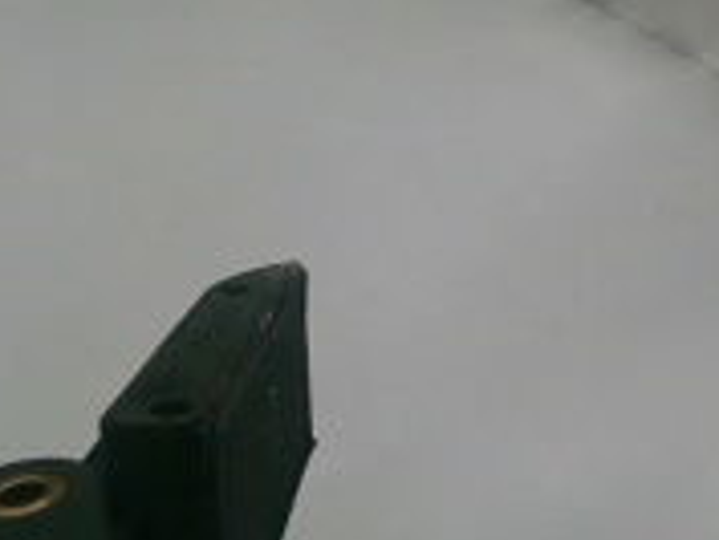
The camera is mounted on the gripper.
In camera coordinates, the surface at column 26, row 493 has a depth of 0.071 m.
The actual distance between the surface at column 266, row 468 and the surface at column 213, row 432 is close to 0.015 m.
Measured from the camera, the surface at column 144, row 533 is 0.074 m away.
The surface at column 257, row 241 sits 0.324 m from the camera.
